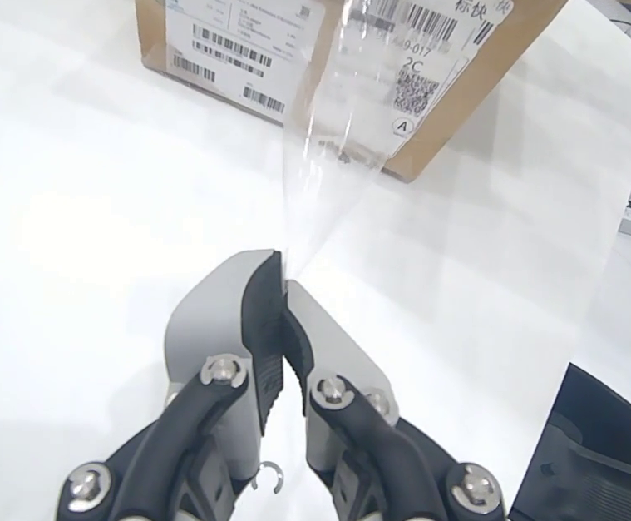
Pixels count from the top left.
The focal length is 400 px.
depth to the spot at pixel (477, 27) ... 229 millimeters.
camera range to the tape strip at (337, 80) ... 152 millimeters.
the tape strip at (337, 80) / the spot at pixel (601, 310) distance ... 1429 millimeters.
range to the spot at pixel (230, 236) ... 273 millimeters.
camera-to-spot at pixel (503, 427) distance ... 278 millimeters.
